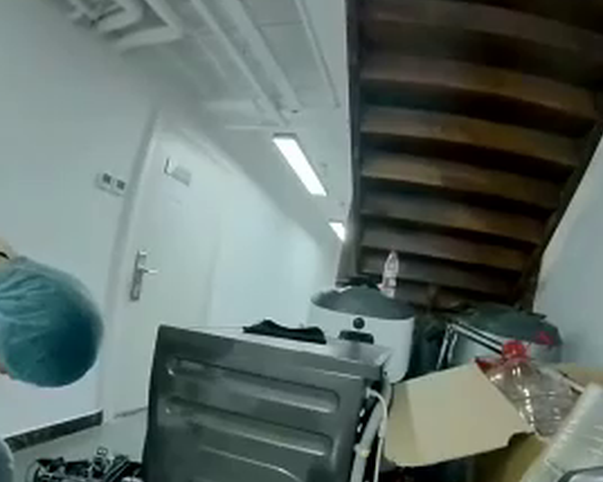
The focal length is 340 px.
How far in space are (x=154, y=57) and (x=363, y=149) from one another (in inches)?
60.99

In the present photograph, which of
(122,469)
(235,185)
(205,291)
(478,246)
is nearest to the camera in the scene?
(122,469)

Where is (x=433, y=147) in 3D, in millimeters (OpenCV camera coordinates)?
(709, -550, 1851)

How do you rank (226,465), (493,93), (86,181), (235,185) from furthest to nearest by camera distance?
(235,185) > (86,181) > (493,93) > (226,465)

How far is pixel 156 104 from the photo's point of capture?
239.5cm

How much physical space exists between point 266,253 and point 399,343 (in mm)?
2920

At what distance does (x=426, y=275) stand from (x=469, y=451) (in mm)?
2168

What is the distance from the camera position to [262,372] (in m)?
0.68

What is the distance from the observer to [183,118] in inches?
105.30

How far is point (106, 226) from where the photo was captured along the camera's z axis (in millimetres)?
2098

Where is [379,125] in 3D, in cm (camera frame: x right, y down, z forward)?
(39.9, -64.2, 185.3)

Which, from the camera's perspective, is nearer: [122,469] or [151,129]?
[122,469]

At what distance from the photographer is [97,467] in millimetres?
1151

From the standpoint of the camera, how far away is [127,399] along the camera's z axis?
2.19 m

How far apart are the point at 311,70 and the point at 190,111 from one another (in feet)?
3.19

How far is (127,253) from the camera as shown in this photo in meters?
2.26

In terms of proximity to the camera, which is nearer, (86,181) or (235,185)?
(86,181)

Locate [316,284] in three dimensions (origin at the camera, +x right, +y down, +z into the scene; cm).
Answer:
(22.4, 69.3, 546.2)

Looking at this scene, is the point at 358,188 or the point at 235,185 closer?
the point at 358,188

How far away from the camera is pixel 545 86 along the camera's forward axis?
1.42 m

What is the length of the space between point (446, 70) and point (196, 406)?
1752mm

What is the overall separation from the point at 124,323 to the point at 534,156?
2.69 m

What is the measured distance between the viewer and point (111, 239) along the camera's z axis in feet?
7.01
